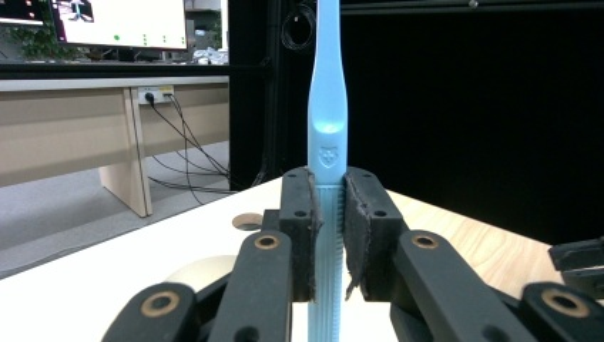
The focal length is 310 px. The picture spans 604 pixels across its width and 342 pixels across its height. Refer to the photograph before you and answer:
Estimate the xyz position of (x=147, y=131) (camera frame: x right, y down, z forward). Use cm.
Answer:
(-75.5, -19.3, 150.4)

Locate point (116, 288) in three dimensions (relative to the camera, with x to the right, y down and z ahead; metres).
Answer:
(-0.184, 0.116, 0.303)

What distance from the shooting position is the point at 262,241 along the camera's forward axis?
0.071 metres

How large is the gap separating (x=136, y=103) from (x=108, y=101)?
107 millimetres

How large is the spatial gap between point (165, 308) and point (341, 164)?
0.209ft

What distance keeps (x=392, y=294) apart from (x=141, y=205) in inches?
70.36

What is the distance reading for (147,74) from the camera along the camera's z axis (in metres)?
0.985

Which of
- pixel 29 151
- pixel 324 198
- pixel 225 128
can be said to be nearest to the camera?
pixel 324 198

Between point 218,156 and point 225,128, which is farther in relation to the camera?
point 218,156

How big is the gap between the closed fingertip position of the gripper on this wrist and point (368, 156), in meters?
0.975

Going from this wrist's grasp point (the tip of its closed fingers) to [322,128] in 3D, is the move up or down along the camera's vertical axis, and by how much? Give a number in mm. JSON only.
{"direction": "up", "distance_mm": 21}

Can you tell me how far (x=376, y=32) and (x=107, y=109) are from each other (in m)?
1.161

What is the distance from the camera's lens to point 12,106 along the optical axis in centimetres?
111.7

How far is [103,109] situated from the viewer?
1332mm

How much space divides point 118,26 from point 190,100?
0.497 m

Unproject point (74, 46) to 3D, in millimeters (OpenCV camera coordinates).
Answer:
(-1086, -597, 1464)

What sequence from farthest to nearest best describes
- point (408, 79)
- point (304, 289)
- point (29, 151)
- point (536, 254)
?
point (29, 151), point (408, 79), point (536, 254), point (304, 289)

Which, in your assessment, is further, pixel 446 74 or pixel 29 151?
pixel 29 151

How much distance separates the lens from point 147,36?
5.374 feet

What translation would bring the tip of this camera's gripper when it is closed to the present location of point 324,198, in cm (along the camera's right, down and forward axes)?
(-0.2, 0.2, -1.2)

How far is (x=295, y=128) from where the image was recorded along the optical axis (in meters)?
1.376

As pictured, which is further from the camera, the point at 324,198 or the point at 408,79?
the point at 408,79

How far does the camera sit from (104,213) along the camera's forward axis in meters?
1.695

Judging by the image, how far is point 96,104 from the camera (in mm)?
1306

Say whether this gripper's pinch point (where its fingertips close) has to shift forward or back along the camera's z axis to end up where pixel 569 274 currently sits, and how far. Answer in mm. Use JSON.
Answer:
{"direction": "forward", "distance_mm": 147}

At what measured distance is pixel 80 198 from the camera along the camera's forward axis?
1820 millimetres

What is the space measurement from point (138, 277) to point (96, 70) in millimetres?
799
